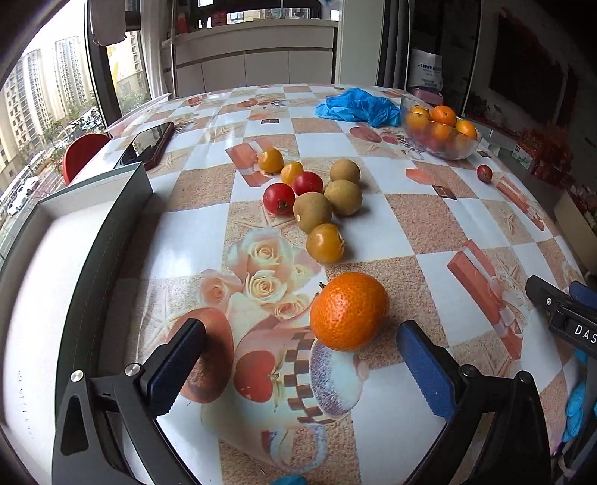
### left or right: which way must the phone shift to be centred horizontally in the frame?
right

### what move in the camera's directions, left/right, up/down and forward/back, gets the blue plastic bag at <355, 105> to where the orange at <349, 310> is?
left: 6.0cm / down: 24.1cm / back: 19.1cm

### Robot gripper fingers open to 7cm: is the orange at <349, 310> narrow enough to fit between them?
yes

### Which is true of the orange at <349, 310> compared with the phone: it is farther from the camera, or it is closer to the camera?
closer

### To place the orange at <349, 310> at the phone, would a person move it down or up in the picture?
up

